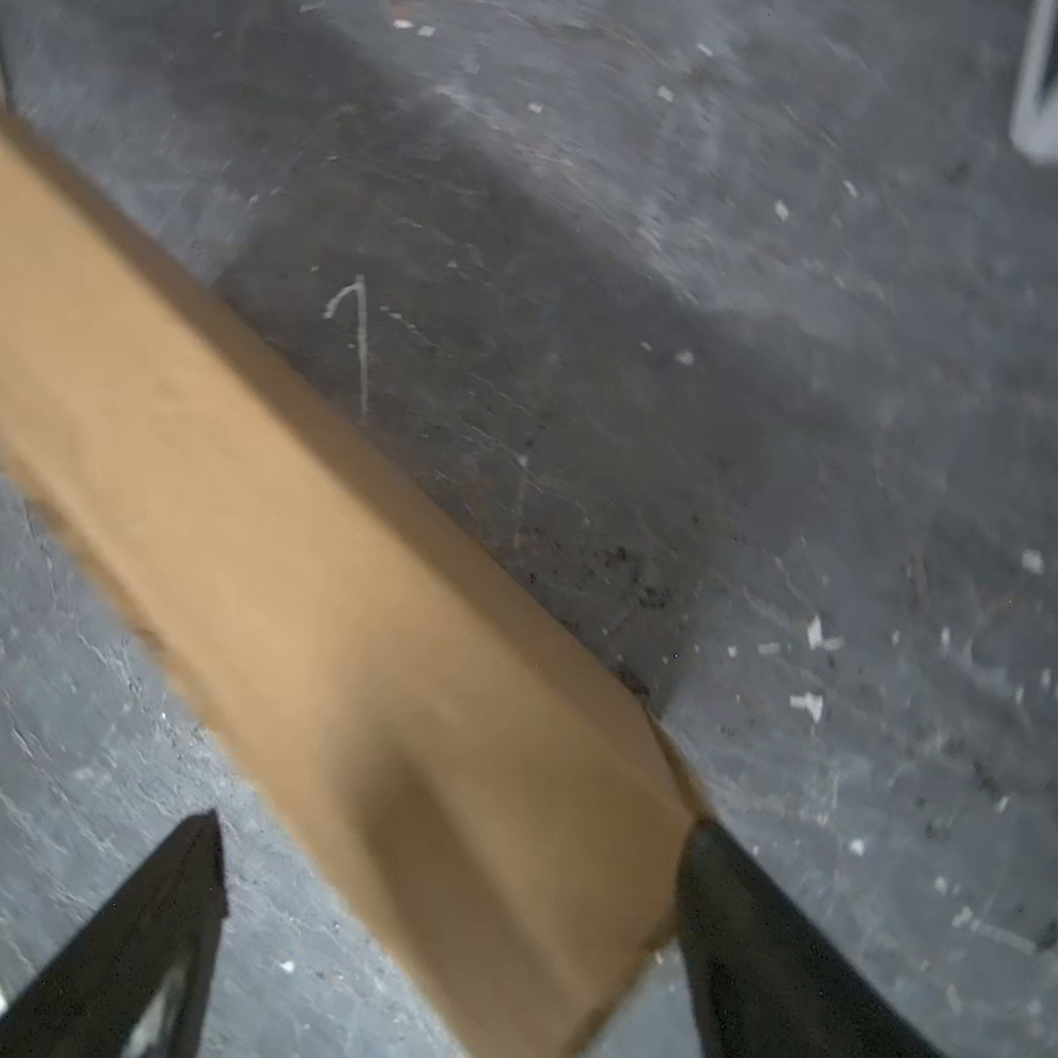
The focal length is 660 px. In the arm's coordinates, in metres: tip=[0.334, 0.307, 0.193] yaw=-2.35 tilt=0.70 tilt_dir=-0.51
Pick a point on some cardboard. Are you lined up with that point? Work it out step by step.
Cardboard: at (468, 774)
Spot straight below the gripper: (460, 820)
Offset right in the image ≈ 0.001 m
Offset up in the image ≈ 0.007 m
Image right, in the arm's axes = (cos(yaw), sin(yaw)) = (cos(-2.35), sin(-2.35)) = (-0.703, -0.711)
Image up, in the arm's axes = (-sin(yaw), cos(yaw)) = (0.711, -0.703)
Move = offset right × image right + offset up × image up = 0.001 × (-0.703, -0.711) + 0.007 × (0.711, -0.703) = (0.004, -0.006) m
Goal = tip + move = (0.334, 0.307) + (0.004, -0.006) = (0.338, 0.301) m
Distance to move = √(0.004² + (-0.006)²) = 0.007 m
Lined up (within 0.02 m)? 0.007 < 0.02, so yes
